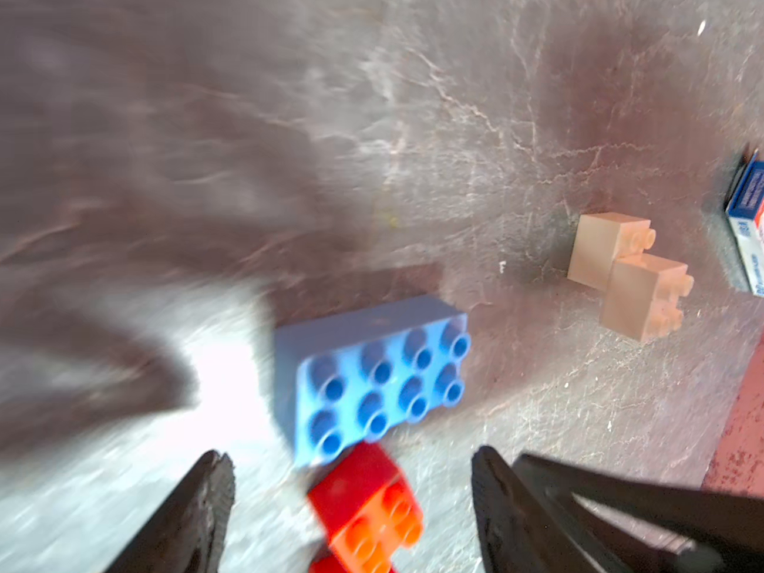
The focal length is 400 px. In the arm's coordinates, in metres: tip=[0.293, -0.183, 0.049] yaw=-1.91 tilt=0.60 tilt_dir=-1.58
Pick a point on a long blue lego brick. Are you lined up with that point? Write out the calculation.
Long blue lego brick: at (366, 368)
Going straight down, the gripper lands at: (318, 429)
Gap right in the image: about 0.015 m
Gap up in the image: about 0.013 m
Image right, in the arm's axes = (cos(yaw), sin(yaw)) = (cos(-1.91), sin(-1.91)) = (-0.333, -0.943)
Image up, in the arm's axes = (-sin(yaw), cos(yaw)) = (0.943, -0.333)
Move = gap right * image right + gap up * image up = 0.015 * (-0.333, -0.943) + 0.013 * (0.943, -0.333) = (0.007, -0.018) m
Goal = tip + move = (0.293, -0.183) + (0.007, -0.018) = (0.300, -0.201) m
Length of the move = sqrt(0.007^2 + (-0.018)^2) = 0.019 m
Lined up (within 0.02 m)? 0.019 < 0.02, so yes
